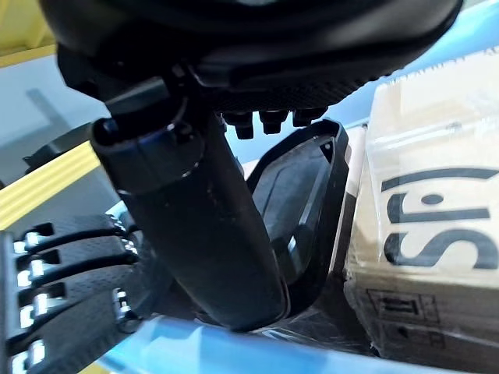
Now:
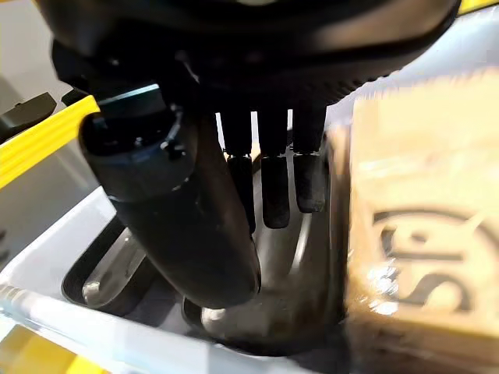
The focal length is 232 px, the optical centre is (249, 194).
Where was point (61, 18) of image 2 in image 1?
on the gripper
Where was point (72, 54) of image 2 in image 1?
on the gripper
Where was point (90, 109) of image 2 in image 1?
hidden
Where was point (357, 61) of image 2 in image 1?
on the gripper
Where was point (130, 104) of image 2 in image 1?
on the gripper
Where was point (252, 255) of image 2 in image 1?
on the gripper
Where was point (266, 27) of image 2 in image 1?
on the gripper
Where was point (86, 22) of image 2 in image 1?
on the gripper
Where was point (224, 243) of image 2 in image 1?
on the gripper
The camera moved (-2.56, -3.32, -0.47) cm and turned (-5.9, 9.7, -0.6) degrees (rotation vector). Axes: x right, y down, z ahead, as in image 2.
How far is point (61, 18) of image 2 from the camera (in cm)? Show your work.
In image 1: it moves with the camera, so can't triangulate
Estimated depth ≈ 4.3 cm
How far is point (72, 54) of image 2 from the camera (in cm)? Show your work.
In image 1: it moves with the camera, so can't triangulate
Estimated depth ≈ 4.9 cm
